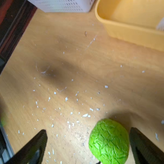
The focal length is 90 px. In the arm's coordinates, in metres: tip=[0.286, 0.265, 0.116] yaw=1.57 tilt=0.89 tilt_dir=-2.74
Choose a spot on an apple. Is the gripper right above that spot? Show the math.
Apple: at (109, 141)
Going straight down, the gripper lands at: (103, 127)
Gap right in the image ≈ 0.010 m
Gap up in the image ≈ -0.017 m
Image right, in the arm's axes = (cos(yaw), sin(yaw)) = (cos(1.57), sin(1.57)) = (0.001, 1.000)
Image up, in the arm's axes = (-sin(yaw), cos(yaw)) = (-1.000, 0.001)
Move = gap right · image right + gap up · image up = 0.010 · (0.001, 1.000) + (-0.017) · (-1.000, 0.001) = (0.017, 0.010) m
Target = tip + move = (0.286, 0.265) + (0.017, 0.010) = (0.303, 0.275) m
Distance to move = √(0.017² + 0.010²) = 0.01972 m
Lined up (within 0.02 m)? 0.01972 < 0.02, so yes
